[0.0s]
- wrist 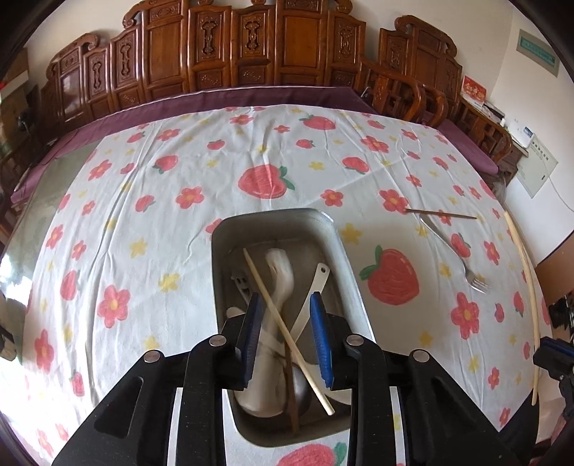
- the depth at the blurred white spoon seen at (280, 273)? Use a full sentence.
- The blurred white spoon seen at (280, 273) sits 0.235 m from the camera.
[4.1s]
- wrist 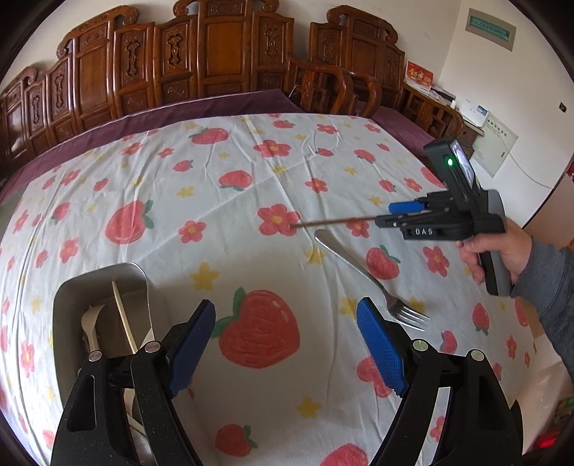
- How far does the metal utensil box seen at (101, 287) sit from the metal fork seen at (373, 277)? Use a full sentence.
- From the metal fork seen at (373, 277) to the metal utensil box seen at (101, 287) it is 0.300 m.
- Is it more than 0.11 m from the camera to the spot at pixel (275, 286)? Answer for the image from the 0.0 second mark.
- Yes
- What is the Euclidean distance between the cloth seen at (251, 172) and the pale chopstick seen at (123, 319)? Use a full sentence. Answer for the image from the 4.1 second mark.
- The Euclidean distance from the cloth seen at (251, 172) to the pale chopstick seen at (123, 319) measures 0.273 m.
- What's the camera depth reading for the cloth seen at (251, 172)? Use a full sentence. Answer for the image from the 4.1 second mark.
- Looking through the camera, the cloth seen at (251, 172) is about 0.334 m away.
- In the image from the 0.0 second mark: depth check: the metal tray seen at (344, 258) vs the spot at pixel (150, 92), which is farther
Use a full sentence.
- Depth comparison of the metal tray seen at (344, 258) and the spot at pixel (150, 92): the farther is the spot at pixel (150, 92).
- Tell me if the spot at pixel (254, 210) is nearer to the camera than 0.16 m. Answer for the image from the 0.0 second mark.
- No
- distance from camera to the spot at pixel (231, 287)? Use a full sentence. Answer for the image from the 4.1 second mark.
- Along the camera's viewing axis, the spot at pixel (231, 287) is 0.220 m out.
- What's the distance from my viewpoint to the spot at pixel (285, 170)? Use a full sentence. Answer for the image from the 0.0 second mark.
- The spot at pixel (285, 170) lies at roughly 0.344 m from the camera.
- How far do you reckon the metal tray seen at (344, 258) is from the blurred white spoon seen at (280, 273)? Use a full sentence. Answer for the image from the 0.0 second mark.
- Measured point to point, the metal tray seen at (344, 258) and the blurred white spoon seen at (280, 273) are 0.072 m apart.
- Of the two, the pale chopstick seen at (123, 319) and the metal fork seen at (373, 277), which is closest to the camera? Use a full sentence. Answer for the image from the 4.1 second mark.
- In the depth comparison of the pale chopstick seen at (123, 319) and the metal fork seen at (373, 277), the closer one is the pale chopstick.
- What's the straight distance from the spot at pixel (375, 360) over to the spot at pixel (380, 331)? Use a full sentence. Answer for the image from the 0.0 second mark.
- As the crow flies, the spot at pixel (375, 360) to the spot at pixel (380, 331) is 0.174 m.
